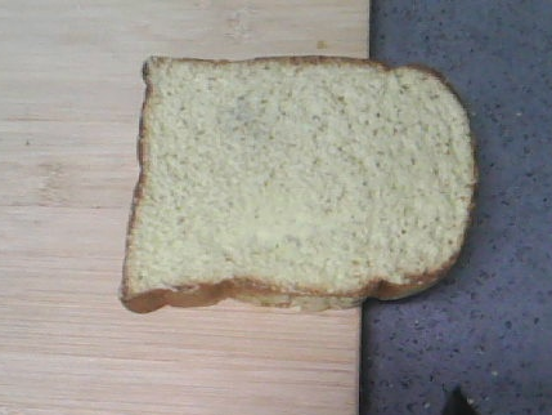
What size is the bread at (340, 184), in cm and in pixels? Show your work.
Real span ≈ 13.9 cm
Endpoints: (138, 184), (474, 184)
Span in the image = 474 - 138 = 336 px
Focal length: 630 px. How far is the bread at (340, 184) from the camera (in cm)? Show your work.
Distance from the camera = focal length * real span / span in the image = 630 * 13.9 / 336 = 26.1 cm
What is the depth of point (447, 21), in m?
0.321
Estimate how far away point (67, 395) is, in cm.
26.4
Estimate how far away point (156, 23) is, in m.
0.319
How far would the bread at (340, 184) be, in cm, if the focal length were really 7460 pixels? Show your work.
Distance from the camera = focal length * real span / span in the image = 7460 * 13.9 / 336 = 308.6 cm
